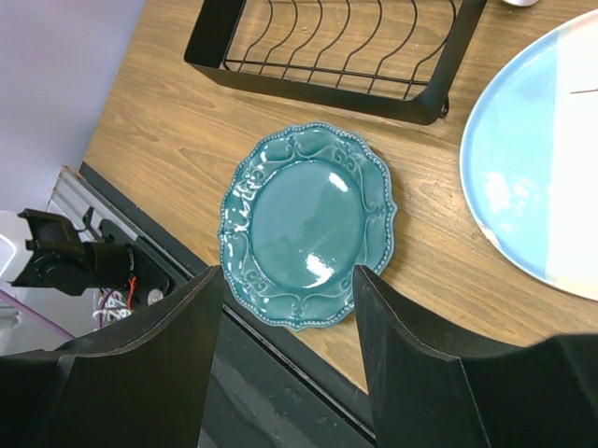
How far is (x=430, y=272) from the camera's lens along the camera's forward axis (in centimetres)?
30.9

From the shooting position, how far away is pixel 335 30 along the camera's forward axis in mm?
374

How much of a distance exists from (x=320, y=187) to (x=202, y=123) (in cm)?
21.5

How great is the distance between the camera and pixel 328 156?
36.2cm

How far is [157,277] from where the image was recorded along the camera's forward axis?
481 mm

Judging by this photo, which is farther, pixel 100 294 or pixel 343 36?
pixel 100 294

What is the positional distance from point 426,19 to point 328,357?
32.2 centimetres

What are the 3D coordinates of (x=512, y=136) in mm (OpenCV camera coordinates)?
(164, -69, 283)

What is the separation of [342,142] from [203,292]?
259 mm

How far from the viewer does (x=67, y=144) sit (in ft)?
2.166

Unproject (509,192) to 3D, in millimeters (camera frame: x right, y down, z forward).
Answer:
(159, -25, 279)

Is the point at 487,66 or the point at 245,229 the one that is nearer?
the point at 487,66

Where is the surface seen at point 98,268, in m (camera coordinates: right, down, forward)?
(-0.258, 0.054, 0.462)

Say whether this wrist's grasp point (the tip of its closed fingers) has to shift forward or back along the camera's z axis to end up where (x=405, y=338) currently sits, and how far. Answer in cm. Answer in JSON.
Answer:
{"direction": "back", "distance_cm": 7.3}

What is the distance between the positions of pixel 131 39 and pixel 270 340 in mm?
558

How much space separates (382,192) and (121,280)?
1.238ft

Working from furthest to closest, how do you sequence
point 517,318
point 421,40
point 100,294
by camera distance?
point 100,294 → point 421,40 → point 517,318

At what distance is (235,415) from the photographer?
0.393 meters

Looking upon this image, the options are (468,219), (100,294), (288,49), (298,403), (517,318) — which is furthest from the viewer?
(100,294)

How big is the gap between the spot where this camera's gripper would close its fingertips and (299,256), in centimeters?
22.1

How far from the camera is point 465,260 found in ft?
0.969

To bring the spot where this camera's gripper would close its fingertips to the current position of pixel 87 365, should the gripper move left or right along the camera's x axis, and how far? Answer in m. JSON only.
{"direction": "left", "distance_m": 0.027}

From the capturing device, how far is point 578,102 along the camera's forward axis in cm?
26.3

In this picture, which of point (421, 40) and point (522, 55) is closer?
point (522, 55)

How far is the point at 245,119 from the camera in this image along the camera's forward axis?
446mm

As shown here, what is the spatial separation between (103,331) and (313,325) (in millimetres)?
267

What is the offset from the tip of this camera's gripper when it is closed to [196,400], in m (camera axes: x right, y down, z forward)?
(-0.025, 0.033, -0.041)
